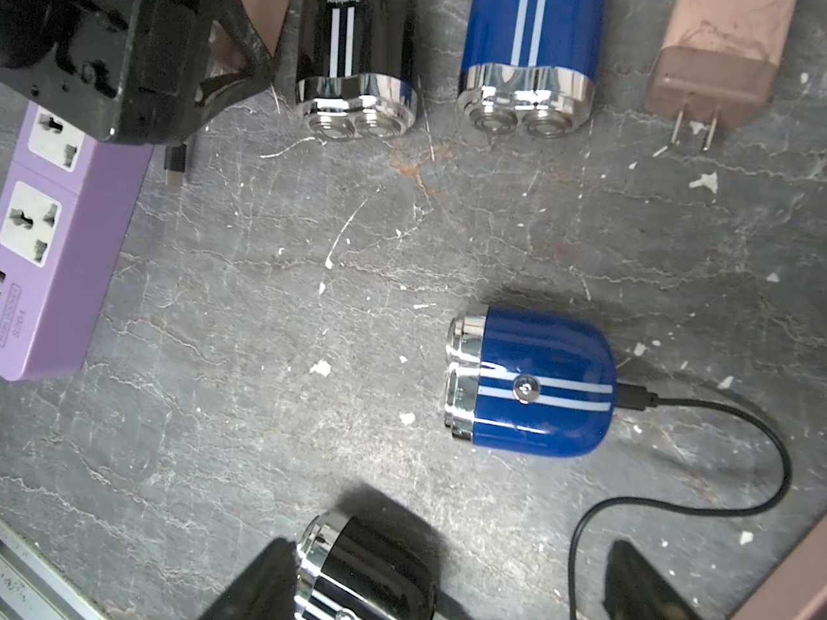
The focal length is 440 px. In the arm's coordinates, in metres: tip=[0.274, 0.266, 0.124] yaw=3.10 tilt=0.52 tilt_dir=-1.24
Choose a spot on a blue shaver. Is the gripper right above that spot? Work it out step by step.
Blue shaver: at (530, 383)
Where the gripper would land: (501, 448)
Offset right in the image ≈ 0.011 m
Offset up in the image ≈ 0.025 m
Image right, in the arm's axes = (cos(yaw), sin(yaw)) = (cos(3.10), sin(3.10)) = (-0.999, 0.042)
Image up, in the arm's axes = (-sin(yaw), cos(yaw)) = (-0.042, -0.999)
Move = offset right * image right + offset up * image up = 0.011 * (-0.999, 0.042) + 0.025 * (-0.042, -0.999) = (-0.012, -0.025) m
Target = tip + move = (0.274, 0.266) + (-0.012, -0.025) = (0.262, 0.241) m
Distance to move = sqrt((-0.012)^2 + (-0.025)^2) = 0.028 m
Lined up (within 0.02 m)? 0.028 >= 0.02, so no
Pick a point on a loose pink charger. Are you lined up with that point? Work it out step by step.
Loose pink charger: at (722, 49)
Where the gripper would land: (501, 448)
Offset right in the image ≈ 0.081 m
Offset up in the image ≈ 0.142 m
Image right, in the arm's axes = (cos(yaw), sin(yaw)) = (cos(3.10), sin(3.10)) = (-0.999, 0.042)
Image up, in the arm's axes = (-sin(yaw), cos(yaw)) = (-0.042, -0.999)
Move = offset right * image right + offset up * image up = 0.081 * (-0.999, 0.042) + 0.142 * (-0.042, -0.999) = (-0.087, -0.138) m
Target = tip + move = (0.274, 0.266) + (-0.087, -0.138) = (0.187, 0.128) m
Distance to move = sqrt((-0.087)^2 + (-0.138)^2) = 0.163 m
Lined up (within 0.02 m)? 0.163 >= 0.02, so no
